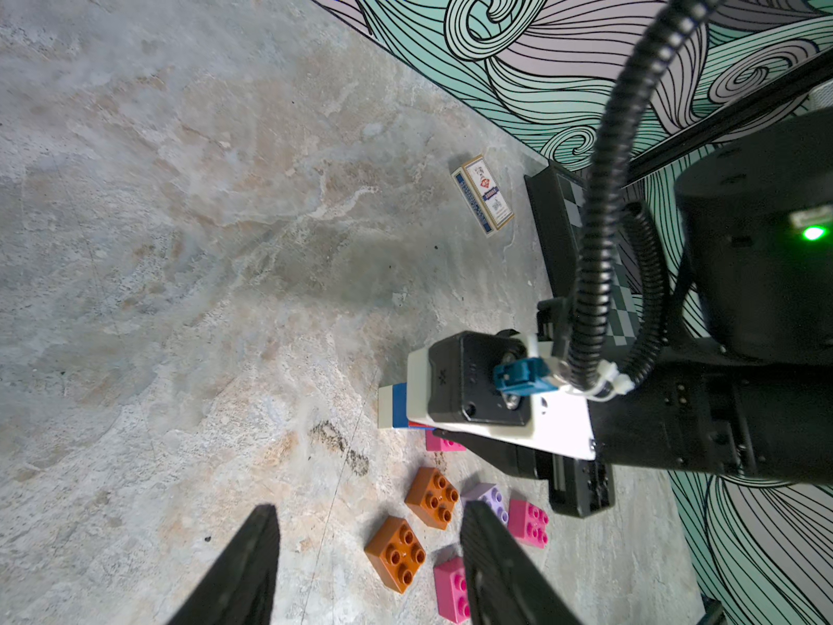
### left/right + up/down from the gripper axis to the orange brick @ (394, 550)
1.8 cm to the right and 15.9 cm down.

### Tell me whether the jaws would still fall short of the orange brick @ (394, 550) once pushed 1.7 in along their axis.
Yes.

